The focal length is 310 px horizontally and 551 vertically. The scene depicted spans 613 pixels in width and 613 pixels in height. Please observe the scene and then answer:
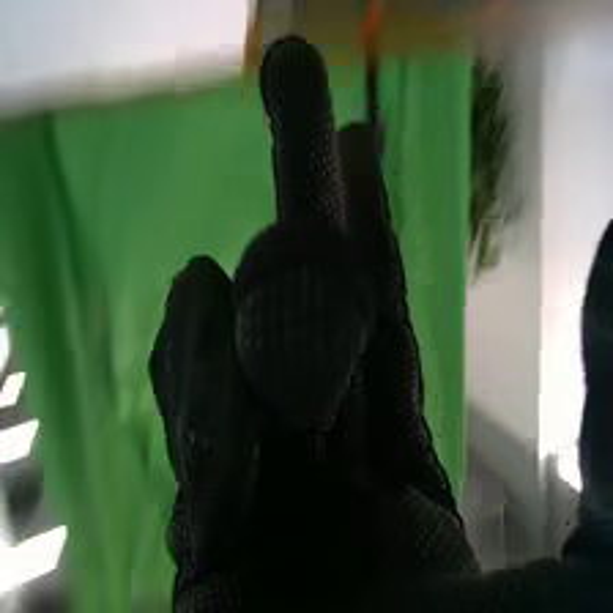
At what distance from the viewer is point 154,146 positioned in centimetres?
114.1

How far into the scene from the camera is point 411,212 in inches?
54.41

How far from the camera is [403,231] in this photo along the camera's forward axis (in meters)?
1.388

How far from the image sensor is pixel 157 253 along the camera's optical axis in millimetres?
1204

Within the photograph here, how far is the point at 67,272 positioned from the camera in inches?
46.43

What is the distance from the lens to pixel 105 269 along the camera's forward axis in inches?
47.20

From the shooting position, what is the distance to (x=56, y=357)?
1.181 meters

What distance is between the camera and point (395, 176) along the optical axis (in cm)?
136.7

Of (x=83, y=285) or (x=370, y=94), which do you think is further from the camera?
(x=83, y=285)

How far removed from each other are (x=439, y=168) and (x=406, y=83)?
0.255m

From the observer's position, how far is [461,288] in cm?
143.5

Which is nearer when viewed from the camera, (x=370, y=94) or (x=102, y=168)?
(x=370, y=94)

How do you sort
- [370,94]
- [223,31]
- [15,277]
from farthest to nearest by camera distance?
[15,277], [370,94], [223,31]

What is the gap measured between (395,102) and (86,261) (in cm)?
131.2

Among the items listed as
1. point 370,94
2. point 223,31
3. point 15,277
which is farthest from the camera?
point 15,277

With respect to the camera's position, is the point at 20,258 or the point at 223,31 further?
the point at 20,258

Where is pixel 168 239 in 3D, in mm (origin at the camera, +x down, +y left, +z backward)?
(-142, 550, -1200)

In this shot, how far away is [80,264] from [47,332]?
0.594 feet

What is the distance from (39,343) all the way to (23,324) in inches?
2.42

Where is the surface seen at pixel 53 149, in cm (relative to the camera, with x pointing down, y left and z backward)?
(-31.9, 93.5, -111.8)

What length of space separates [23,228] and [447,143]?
1.663m

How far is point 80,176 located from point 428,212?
1405 millimetres

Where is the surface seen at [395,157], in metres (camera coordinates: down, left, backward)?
(-0.363, -0.378, -1.356)
